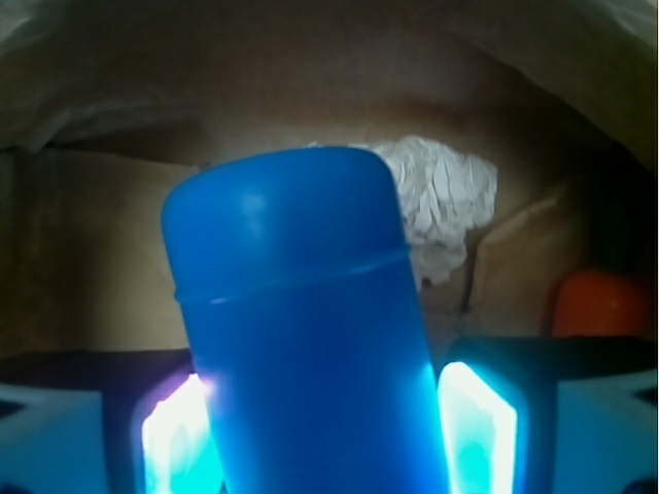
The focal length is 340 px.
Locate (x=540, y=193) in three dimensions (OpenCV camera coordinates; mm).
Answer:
(84, -22, 122)

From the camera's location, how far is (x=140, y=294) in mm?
158

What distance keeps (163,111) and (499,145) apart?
0.132 m

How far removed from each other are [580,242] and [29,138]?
8.74 inches

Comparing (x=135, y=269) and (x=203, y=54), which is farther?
(x=135, y=269)

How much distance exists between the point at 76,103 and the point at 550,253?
0.194 metres

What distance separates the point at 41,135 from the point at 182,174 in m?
0.062

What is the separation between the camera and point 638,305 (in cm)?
10.2

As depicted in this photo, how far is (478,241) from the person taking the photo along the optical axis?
0.125 m

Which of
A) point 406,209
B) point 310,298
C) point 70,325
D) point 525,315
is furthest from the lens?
point 70,325

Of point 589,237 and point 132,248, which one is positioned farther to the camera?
point 132,248

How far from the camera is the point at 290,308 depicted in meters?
0.062

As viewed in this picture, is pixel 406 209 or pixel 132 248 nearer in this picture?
pixel 406 209

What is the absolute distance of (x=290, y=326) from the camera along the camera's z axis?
2.45 inches

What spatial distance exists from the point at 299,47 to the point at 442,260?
0.290 ft

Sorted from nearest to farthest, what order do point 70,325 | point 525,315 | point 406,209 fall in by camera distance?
1. point 406,209
2. point 525,315
3. point 70,325

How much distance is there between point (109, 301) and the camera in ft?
0.529

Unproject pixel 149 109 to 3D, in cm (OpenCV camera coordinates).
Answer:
(-6.7, -5.8, 13.5)

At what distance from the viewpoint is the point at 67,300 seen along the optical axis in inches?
6.45

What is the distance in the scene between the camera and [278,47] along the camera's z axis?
0.114 meters

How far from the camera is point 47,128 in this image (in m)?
0.132

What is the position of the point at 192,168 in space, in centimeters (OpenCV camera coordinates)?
(-5.1, -3.5, 14.1)

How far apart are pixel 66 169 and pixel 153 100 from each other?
0.060 meters
